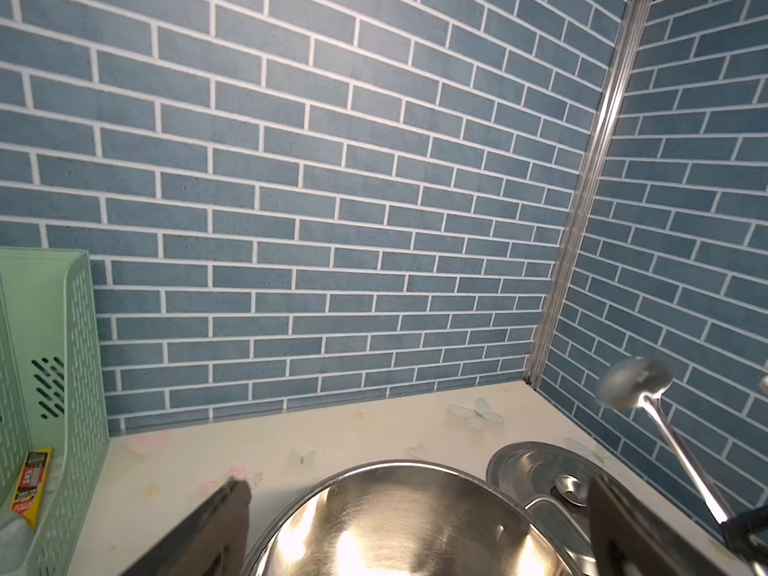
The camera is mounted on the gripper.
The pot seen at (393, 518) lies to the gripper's left.
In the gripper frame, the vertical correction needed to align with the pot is 249 mm down.
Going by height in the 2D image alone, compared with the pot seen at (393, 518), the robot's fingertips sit higher.
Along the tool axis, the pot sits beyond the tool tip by 143 mm.
